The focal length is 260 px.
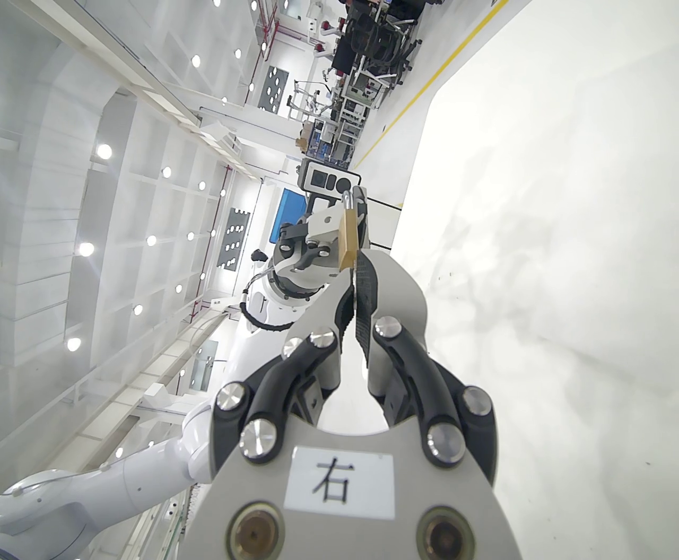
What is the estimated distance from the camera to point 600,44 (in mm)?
175

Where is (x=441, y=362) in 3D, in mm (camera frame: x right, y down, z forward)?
(105, 106, 286)

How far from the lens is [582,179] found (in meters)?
0.18

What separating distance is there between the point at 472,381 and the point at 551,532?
0.11 meters

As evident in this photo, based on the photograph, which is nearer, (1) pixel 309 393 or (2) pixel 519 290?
(1) pixel 309 393

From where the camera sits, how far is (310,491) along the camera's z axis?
0.05 metres

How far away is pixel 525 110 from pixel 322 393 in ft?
1.03

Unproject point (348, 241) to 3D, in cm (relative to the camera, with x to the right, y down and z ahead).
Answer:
(0.1, -1.7, 15.9)

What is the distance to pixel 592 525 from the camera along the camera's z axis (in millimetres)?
119

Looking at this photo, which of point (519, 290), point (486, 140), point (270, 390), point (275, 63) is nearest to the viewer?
point (270, 390)

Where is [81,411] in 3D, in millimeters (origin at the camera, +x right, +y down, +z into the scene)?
(-3734, 1989, 3134)

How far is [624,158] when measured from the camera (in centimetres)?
14.9

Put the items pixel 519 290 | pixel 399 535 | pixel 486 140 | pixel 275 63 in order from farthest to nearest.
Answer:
pixel 275 63 > pixel 486 140 > pixel 519 290 > pixel 399 535

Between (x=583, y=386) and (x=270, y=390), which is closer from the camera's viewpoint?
(x=270, y=390)

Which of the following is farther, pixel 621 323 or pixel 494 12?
pixel 494 12

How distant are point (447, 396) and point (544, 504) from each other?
0.564ft

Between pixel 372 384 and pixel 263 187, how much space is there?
6243 mm

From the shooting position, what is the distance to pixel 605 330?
14.3 centimetres

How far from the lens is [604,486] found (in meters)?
0.12

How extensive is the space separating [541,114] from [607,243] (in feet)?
0.47

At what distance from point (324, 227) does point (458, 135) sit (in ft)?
0.98

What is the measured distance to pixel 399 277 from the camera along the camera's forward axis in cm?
10.6

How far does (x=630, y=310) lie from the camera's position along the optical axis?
0.432 feet
